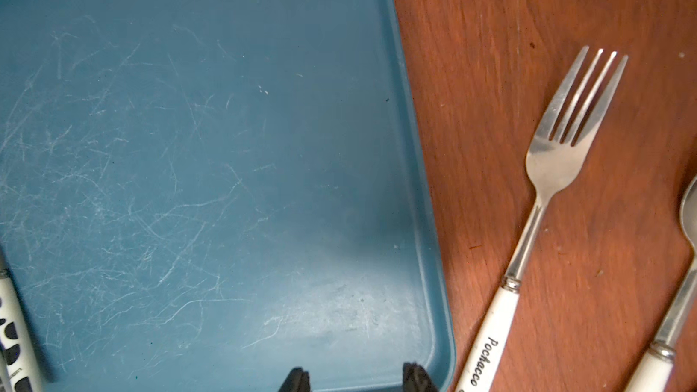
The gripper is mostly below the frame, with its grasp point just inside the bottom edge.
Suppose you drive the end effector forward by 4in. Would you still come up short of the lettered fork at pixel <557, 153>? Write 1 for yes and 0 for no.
0
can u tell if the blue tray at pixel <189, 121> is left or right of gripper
left
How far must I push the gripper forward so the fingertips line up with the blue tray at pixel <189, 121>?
9.6cm
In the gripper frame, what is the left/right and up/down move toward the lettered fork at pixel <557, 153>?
right by 8.6cm / up by 5.6cm
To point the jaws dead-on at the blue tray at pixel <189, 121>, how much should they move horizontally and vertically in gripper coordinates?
left by 9.4cm / up by 6.4cm
